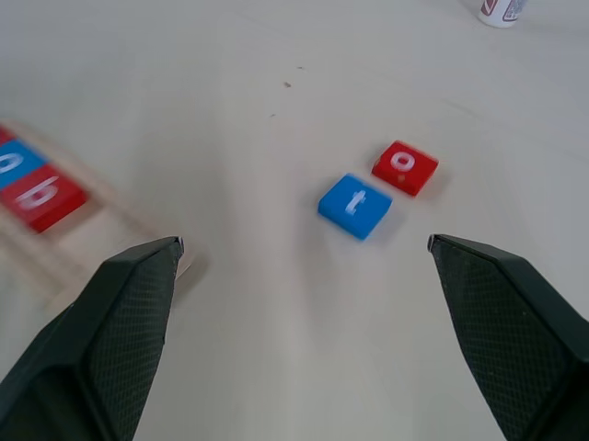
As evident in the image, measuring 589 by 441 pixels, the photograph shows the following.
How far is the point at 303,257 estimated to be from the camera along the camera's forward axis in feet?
0.678

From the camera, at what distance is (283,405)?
0.155 meters

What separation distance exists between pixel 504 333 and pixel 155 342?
2.89 inches

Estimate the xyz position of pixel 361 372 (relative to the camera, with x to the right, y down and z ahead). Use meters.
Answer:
(0.033, 0.070, 0.165)

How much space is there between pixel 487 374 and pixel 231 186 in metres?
0.185

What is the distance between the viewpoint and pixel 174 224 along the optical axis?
0.216 m

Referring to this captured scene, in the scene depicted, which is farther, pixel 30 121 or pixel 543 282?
pixel 30 121

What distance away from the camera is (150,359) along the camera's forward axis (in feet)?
0.260

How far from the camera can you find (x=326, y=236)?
0.215m

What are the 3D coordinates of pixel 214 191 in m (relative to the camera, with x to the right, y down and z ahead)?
(-0.048, -0.018, 0.232)

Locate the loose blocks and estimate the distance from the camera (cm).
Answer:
[354, 206], 21.5 cm

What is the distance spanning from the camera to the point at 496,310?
2.85 inches

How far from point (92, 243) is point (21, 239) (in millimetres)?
39

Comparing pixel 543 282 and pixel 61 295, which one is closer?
pixel 543 282

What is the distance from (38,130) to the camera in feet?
0.853

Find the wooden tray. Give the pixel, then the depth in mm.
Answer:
(93, 230), 207 mm

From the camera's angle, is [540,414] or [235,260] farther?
[235,260]

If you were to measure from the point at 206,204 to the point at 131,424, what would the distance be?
6.45 inches

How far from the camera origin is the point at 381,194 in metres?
0.220
